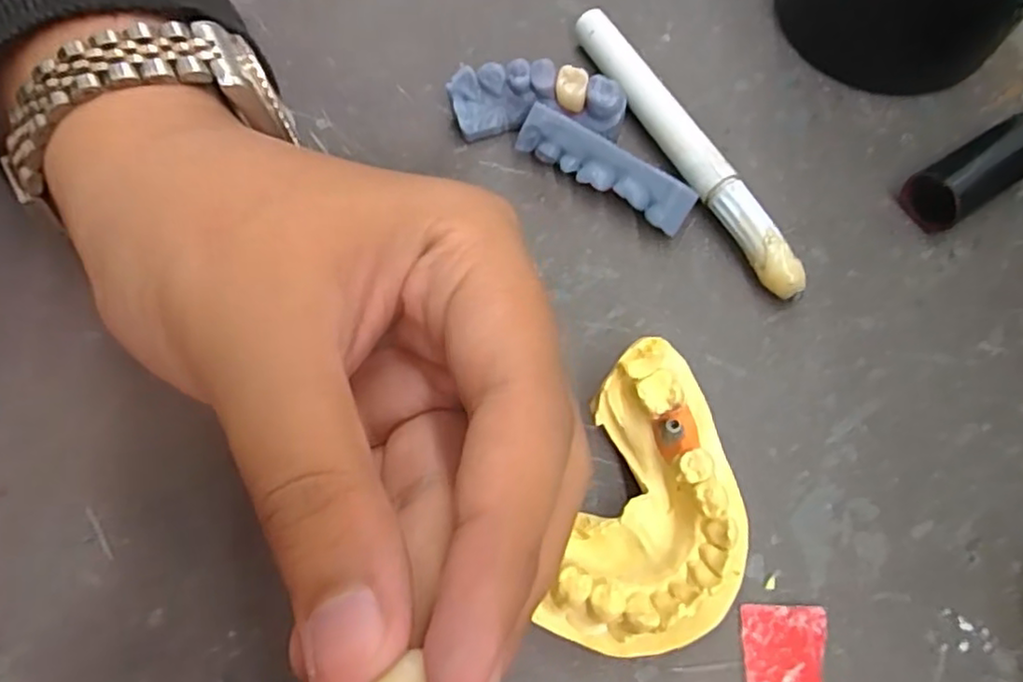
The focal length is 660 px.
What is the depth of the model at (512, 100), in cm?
19.1
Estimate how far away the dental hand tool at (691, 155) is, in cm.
19.0
